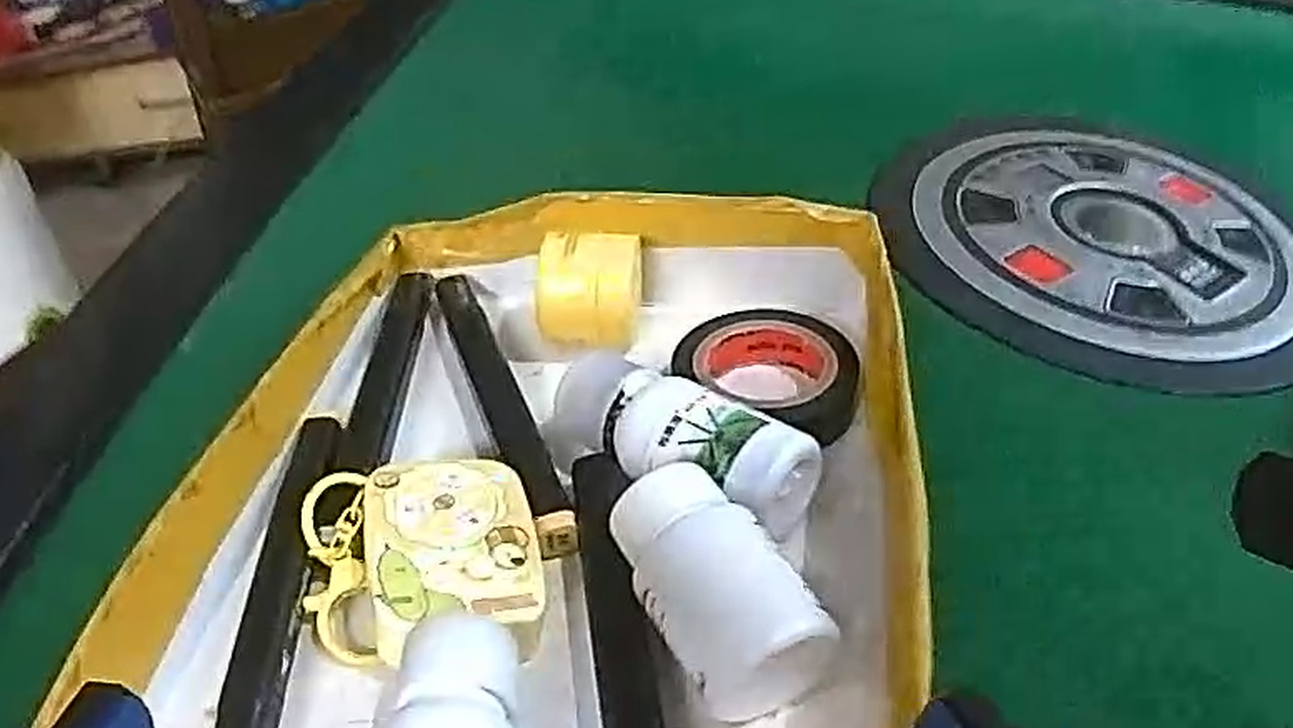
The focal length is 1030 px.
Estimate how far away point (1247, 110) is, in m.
0.485
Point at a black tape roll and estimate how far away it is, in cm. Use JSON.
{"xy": [767, 364], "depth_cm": 33.1}
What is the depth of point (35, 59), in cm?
224.4
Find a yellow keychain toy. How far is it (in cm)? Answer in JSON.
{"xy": [459, 552], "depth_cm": 26.5}
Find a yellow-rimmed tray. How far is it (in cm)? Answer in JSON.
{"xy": [908, 593], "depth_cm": 21.0}
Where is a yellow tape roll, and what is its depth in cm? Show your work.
Location: (592, 285)
Opposite edges: (532, 291), (644, 291)
Span in the image = 644 - 532 = 112 px
Real span ≈ 3.8 cm
Distance from the camera = focal length × real span / span in the image = 1030 × 3.8 / 112 = 34.9 cm
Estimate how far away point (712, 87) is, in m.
0.551
